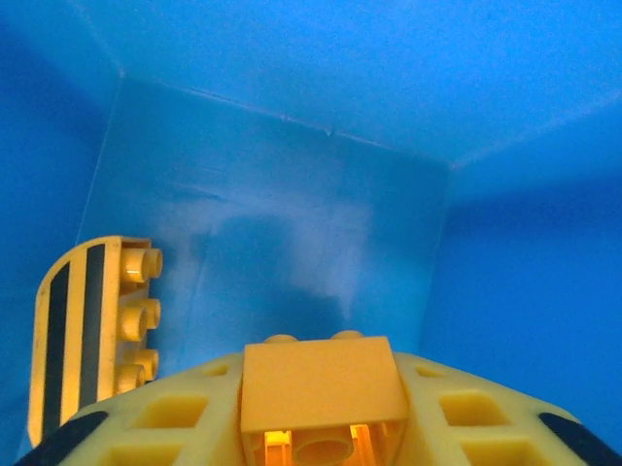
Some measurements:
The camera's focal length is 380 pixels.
3D distance between the yellow brick at 321,383 and the blue bin at 292,184: 7.9 centimeters
3D distance between the striped brick at 86,335 and the point at 120,191: 4.9 centimeters
3D distance between the point at 527,280 and the point at 584,402: 3.2 centimeters
3D distance between the point at 211,274 and the point at 19,368: 6.2 centimeters
3D distance between the point at 132,368 and the point at 345,386: 6.7 centimeters
camera range to the striped brick at 86,335: 9.9 centimeters
the yellow brick at 321,383 camera depth: 7.3 centimeters
lens-to-point at 132,368 distance: 10.6 centimeters
